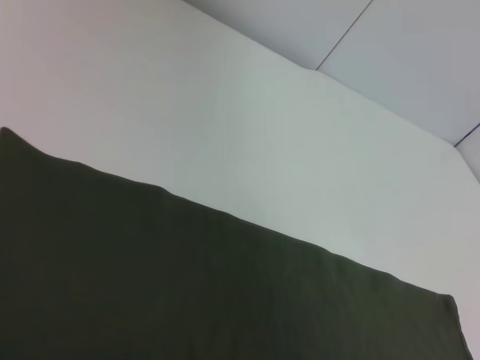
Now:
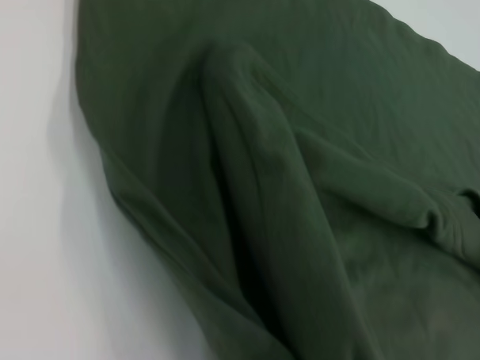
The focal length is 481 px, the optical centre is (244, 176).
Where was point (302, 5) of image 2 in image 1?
[213, 276]
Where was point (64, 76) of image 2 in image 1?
out of view
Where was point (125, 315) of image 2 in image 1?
out of view
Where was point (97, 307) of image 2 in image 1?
out of view
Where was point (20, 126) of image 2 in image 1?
out of view
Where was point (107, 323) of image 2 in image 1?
out of view
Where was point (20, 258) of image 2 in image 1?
out of view
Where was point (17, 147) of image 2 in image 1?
out of view
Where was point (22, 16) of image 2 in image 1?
out of view
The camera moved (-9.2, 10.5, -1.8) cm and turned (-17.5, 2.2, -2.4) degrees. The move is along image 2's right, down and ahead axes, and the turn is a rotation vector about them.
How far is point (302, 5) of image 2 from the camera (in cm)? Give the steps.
Match in image 1: (213, 276)
Lens distortion: small
With the camera's turn undone = (213, 276) rotated by (17.5, -2.2, 2.4) degrees = (194, 126)
Disparity in y = 126 - 5 = 121 px
Pixels from centre = 126 - 176 = -50 px
Depth = (focal length * move down - pixels from centre * move ahead) / disparity = (481 * 10.5 - (-50) * (-1.8)) / 121 = (5050.5 - 90) / 121 = 4960.5 / 121 = 41.0 cm
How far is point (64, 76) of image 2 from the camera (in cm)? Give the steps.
Match in image 1: out of view, so can't triangulate
Depth by eye ~ 24.0 cm
